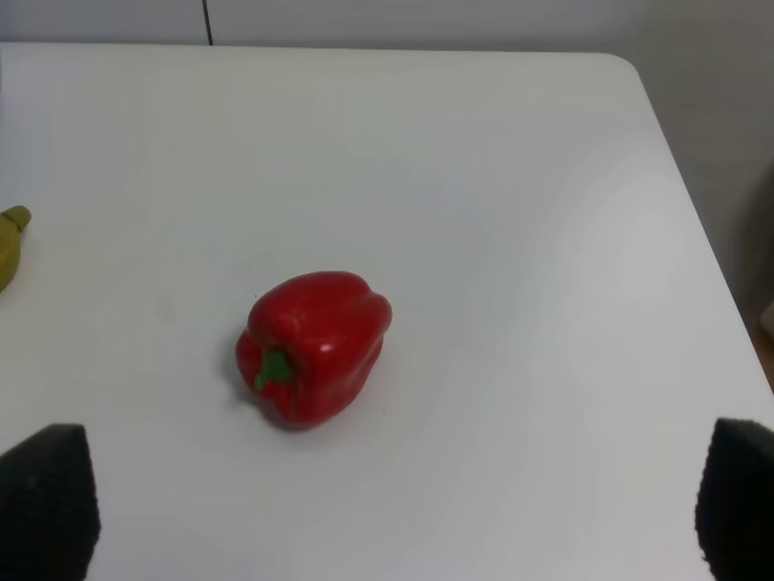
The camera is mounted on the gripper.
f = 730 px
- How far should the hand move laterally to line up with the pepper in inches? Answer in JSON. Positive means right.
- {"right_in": -1.5}
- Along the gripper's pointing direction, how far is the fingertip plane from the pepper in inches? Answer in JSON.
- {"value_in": 9.2}
